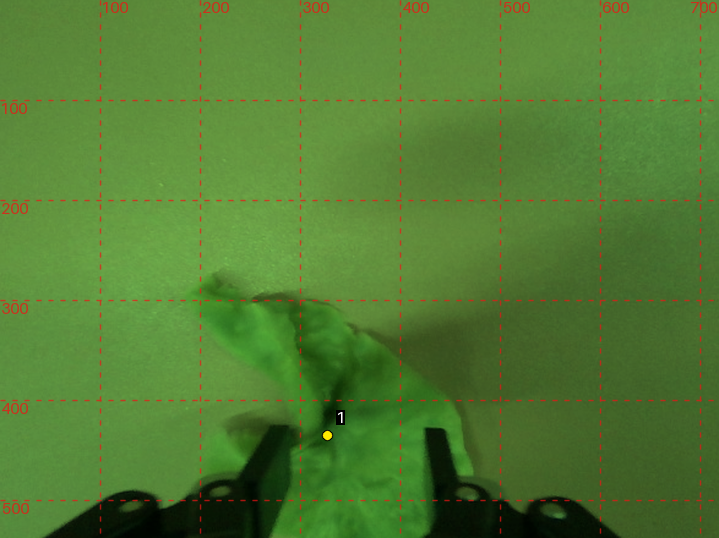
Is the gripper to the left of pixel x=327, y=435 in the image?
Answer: No
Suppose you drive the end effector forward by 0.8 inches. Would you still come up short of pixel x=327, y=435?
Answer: Yes
